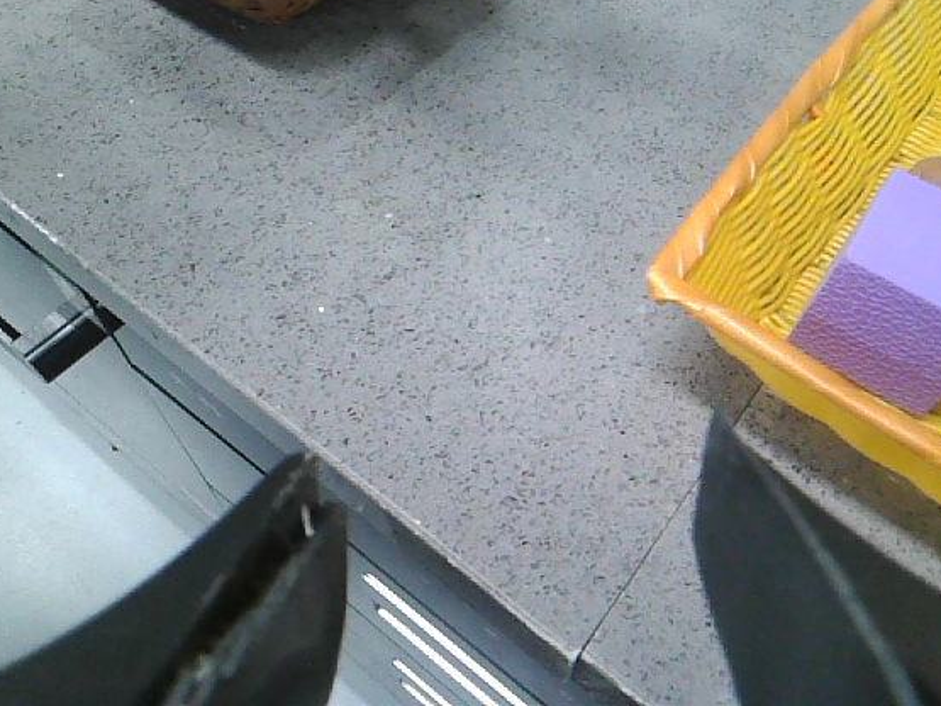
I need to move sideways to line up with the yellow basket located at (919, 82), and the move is twenty-two centimetres right.
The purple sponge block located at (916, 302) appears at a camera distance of thirty centimetres.
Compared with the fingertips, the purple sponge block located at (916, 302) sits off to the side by fifteen centimetres right.
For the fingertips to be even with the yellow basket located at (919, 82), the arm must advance thirty-six centimetres.
